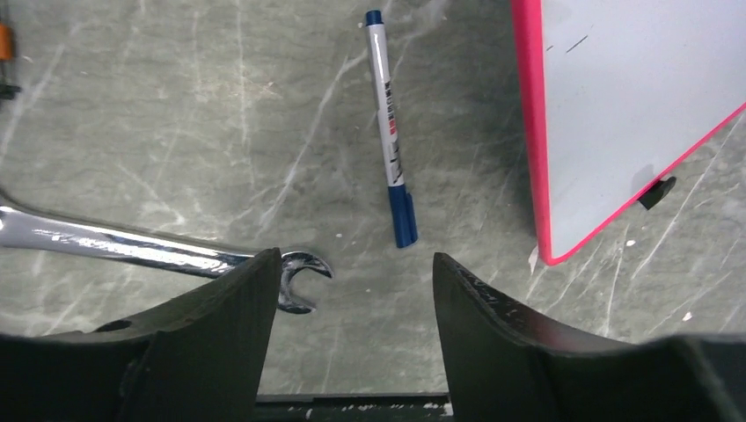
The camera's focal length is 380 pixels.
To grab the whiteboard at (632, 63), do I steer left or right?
right
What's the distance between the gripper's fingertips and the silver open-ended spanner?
7.0 in
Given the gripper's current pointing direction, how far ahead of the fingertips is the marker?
3.1 in
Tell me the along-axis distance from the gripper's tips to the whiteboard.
2.3 in
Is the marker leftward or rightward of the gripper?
right
